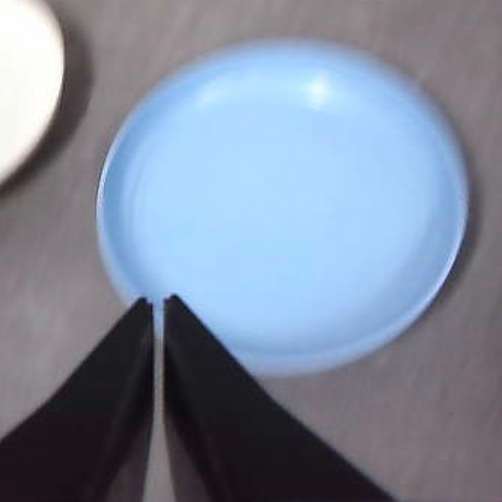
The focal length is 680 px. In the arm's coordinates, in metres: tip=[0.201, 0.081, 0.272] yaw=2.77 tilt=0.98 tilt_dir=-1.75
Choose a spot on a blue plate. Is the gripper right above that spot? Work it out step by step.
Blue plate: pixel (282, 201)
Spot straight below the gripper: (299, 498)
Offset right in the image ≈ 0.009 m (measured parallel to the ground, though from here the point appears left of the landing spot)
Offset up in the image ≈ 0.153 m
Image right, in the arm's axes = (cos(yaw), sin(yaw)) = (cos(2.77), sin(2.77)) = (-0.932, 0.363)
Image up, in the arm's axes = (-sin(yaw), cos(yaw)) = (-0.363, -0.932)
Move = offset right * image right + offset up * image up = 0.009 * (-0.932, 0.363) + 0.153 * (-0.363, -0.932) = (-0.064, -0.139) m
New position = tip + move = (0.201, 0.081) + (-0.064, -0.139) = (0.137, -0.058) m
Length of the move = sqrt((-0.064)^2 + (-0.139)^2) = 0.153 m
Lined up (within 0.02 m)? 0.153 >= 0.02, so no
